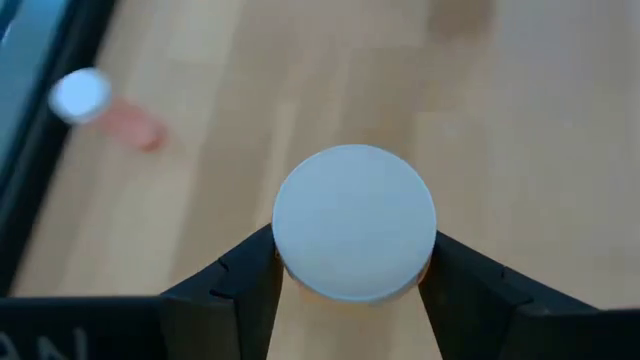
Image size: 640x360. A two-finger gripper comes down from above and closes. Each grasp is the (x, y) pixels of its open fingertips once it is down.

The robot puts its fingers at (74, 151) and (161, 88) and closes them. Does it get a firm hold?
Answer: Yes

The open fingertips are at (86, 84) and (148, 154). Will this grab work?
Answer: Yes

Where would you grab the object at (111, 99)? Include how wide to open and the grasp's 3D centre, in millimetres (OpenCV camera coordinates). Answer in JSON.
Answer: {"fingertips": [[90, 151], [141, 86]], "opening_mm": 49, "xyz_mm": [-125, -39, 194]}

